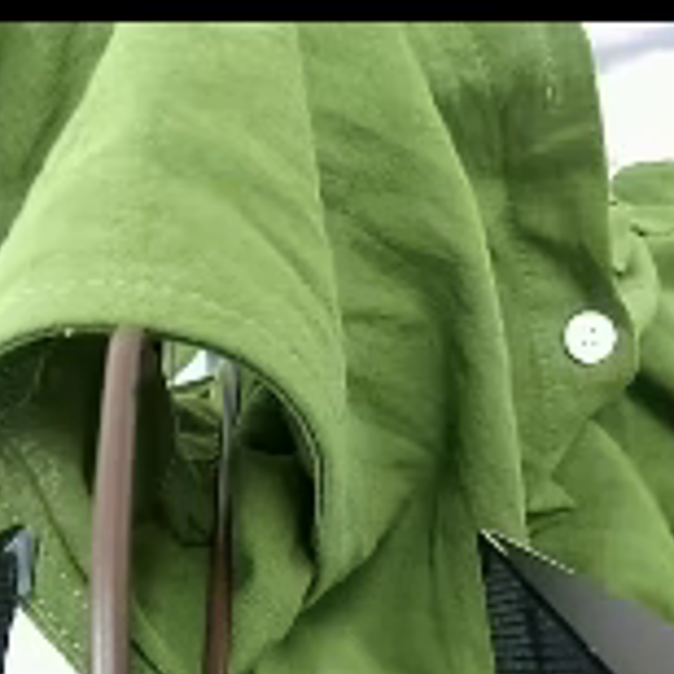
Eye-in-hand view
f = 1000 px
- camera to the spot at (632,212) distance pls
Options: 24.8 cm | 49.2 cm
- 49.2 cm
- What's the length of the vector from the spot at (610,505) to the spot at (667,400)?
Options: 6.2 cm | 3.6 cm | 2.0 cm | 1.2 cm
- 6.2 cm
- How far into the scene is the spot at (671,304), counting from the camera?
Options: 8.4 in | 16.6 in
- 16.6 in
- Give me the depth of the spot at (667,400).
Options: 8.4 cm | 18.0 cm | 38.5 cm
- 38.5 cm
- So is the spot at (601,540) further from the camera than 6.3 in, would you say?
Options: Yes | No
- Yes
